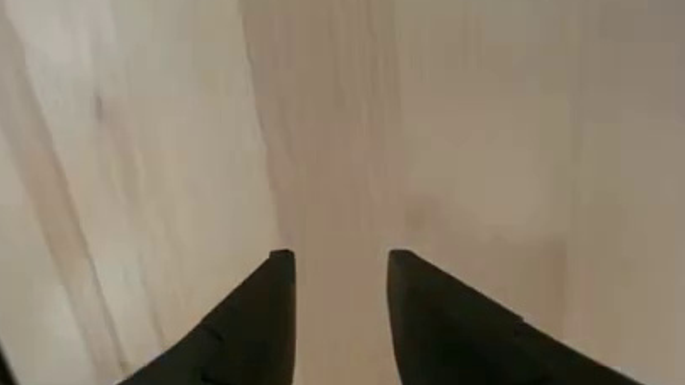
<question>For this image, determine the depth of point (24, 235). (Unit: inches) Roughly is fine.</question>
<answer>9</answer>
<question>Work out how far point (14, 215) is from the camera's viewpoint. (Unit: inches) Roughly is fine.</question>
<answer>9</answer>
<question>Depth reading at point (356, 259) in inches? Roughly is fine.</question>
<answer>7</answer>
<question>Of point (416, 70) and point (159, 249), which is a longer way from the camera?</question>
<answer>point (159, 249)</answer>
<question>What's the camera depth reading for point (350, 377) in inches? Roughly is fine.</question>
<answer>9</answer>
